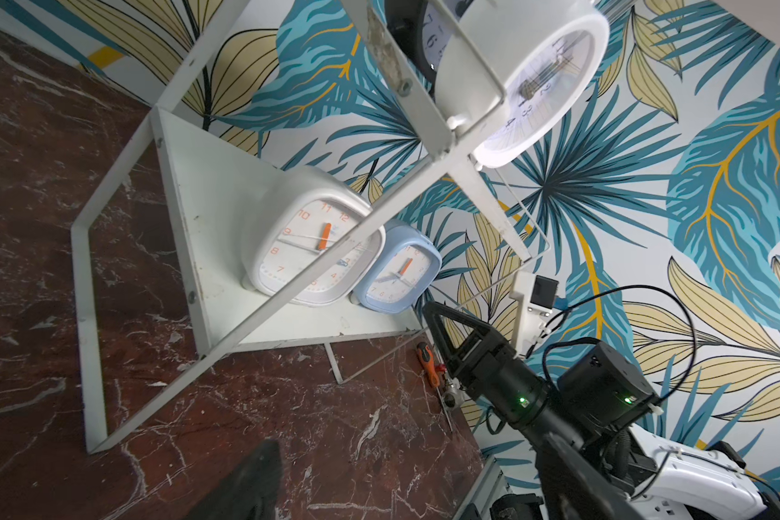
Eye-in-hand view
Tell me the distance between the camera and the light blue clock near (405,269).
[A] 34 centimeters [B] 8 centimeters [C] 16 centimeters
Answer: [A] 34 centimeters
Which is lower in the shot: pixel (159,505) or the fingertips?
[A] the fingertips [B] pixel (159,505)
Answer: [B] pixel (159,505)
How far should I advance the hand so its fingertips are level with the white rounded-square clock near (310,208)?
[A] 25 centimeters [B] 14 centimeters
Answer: [B] 14 centimeters
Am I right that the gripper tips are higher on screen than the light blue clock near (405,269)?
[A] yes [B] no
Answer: [B] no
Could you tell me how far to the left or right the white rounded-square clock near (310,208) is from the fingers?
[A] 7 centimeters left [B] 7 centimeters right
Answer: [A] 7 centimeters left
